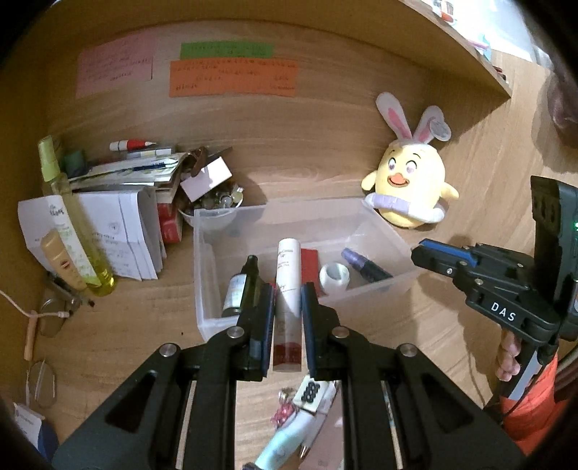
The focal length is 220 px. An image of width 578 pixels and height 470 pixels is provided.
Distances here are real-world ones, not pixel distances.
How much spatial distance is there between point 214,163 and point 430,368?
319mm

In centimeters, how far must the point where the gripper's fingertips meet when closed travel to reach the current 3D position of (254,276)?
11.8

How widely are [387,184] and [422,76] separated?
0.951 feet

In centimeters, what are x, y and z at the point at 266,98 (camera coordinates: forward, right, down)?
(31.6, -3.8, -22.2)

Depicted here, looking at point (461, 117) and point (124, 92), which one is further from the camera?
point (461, 117)

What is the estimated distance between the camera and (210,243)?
0.301 meters

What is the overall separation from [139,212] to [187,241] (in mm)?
133

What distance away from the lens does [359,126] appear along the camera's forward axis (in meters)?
0.397

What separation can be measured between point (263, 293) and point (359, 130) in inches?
16.15

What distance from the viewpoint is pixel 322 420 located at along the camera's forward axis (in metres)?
0.149

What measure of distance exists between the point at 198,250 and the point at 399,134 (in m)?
0.437

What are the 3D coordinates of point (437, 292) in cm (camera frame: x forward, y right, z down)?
(29.9, 24.6, 9.6)

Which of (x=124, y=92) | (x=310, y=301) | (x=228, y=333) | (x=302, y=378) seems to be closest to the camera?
(x=228, y=333)

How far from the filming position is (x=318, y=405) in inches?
6.26

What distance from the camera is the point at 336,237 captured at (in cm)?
37.5

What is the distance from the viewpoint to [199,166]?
0.274 meters

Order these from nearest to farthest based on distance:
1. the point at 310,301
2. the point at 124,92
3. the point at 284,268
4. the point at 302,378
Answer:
1. the point at 310,301
2. the point at 284,268
3. the point at 302,378
4. the point at 124,92

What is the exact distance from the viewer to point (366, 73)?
12.75 inches

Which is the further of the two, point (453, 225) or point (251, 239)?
point (453, 225)

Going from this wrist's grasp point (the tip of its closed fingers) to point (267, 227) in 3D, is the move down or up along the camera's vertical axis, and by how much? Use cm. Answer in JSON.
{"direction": "up", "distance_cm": 4.3}

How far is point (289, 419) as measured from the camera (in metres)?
0.146

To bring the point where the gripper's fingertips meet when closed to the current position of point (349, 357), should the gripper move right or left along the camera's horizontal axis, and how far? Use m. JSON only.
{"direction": "right", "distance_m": 0.021}

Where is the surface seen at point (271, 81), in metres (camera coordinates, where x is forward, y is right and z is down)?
(0.298, -0.028, -0.247)

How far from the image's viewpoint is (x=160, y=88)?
0.244 m

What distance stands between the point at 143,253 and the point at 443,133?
56.2cm

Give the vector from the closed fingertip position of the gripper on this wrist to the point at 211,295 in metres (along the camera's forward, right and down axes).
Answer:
(0.087, -0.081, 0.030)

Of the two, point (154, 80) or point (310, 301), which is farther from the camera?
point (154, 80)
